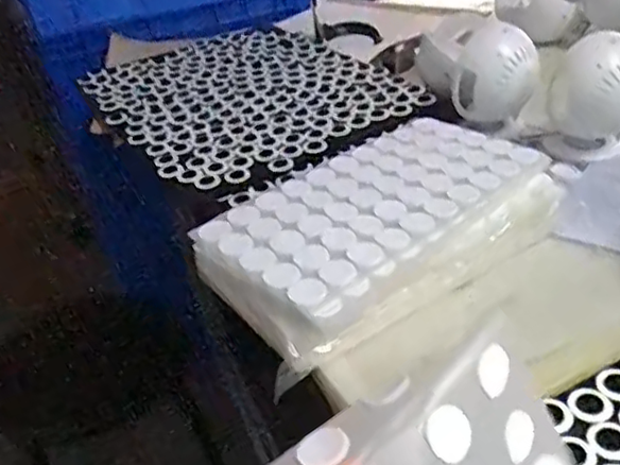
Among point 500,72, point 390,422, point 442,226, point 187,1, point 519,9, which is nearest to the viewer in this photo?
point 390,422

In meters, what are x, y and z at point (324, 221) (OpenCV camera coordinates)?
(0.012, -0.009, 0.571)

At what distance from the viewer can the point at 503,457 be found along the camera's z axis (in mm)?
242

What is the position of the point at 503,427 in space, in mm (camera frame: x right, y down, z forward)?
(71, 71, 243)

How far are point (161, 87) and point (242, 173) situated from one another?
10.71 inches

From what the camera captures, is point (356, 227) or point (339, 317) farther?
point (356, 227)

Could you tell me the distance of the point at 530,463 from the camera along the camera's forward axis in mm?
253

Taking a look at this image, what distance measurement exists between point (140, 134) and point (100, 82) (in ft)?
0.636

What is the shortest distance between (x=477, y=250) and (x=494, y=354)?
1.152 ft

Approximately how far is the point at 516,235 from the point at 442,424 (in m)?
0.407

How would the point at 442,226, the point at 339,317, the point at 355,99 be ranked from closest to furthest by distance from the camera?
the point at 339,317
the point at 442,226
the point at 355,99

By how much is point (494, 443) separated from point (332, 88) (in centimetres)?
69.8

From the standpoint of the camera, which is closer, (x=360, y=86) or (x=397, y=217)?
(x=397, y=217)

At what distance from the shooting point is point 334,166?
647mm

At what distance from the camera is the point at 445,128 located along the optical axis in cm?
69.6

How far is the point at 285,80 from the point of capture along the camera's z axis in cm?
92.5

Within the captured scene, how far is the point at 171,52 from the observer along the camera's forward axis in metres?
1.054

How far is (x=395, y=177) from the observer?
0.621 metres

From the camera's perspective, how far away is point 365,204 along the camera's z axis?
0.593 meters

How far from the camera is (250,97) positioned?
89.3 centimetres

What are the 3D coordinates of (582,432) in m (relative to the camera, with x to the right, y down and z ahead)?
(0.177, 0.130, 0.430)

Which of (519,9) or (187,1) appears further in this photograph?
(187,1)

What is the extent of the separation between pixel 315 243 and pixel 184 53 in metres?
0.599
